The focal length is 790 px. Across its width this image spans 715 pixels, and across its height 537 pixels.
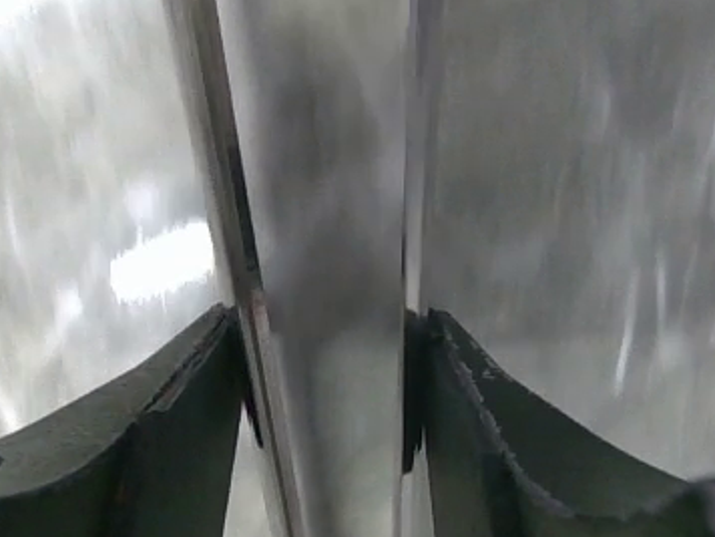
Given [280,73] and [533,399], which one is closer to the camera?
[533,399]

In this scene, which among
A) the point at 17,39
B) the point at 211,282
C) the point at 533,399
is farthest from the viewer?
the point at 211,282

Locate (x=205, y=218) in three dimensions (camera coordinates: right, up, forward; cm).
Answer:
(-2.8, 0.9, 14.5)

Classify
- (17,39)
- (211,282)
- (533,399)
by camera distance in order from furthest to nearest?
(211,282) → (17,39) → (533,399)

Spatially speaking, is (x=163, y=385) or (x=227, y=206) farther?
(x=227, y=206)

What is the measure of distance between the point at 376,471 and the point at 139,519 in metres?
0.09

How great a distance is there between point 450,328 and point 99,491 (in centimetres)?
7.0

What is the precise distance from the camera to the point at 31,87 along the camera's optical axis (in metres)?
0.14

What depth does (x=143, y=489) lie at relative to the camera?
0.08 metres

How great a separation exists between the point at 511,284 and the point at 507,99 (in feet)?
0.12

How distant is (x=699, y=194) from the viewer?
140 mm

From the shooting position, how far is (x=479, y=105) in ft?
0.44

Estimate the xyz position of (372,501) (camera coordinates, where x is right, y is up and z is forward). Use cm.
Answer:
(0.3, -5.1, 17.5)

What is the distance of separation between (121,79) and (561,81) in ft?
0.25

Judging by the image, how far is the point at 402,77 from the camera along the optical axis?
132 mm

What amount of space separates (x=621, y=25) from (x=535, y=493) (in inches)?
3.52

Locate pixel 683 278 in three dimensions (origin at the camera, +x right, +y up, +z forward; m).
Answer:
(0.062, -0.002, 0.148)

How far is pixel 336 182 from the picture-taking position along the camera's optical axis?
14.1cm

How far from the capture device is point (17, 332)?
0.16 meters

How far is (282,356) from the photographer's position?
159 mm

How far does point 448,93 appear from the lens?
0.436ft

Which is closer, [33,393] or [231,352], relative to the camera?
[231,352]

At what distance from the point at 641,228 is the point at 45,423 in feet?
0.35
